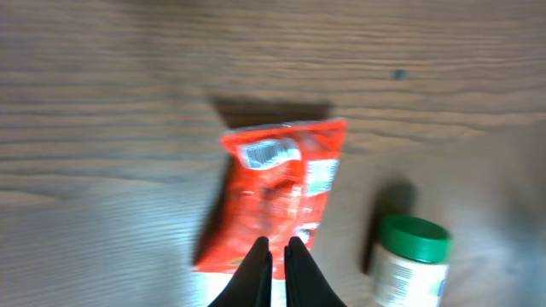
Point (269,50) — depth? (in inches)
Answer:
About 9.5 inches from the camera.
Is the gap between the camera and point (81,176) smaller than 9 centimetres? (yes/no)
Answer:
No.
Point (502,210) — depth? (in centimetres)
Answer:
37.4 centimetres from the camera.
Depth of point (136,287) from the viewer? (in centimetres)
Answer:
That's 24.1 centimetres.
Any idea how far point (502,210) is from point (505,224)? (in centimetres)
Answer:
roughly 2.6 centimetres
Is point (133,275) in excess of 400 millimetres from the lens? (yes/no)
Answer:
No.
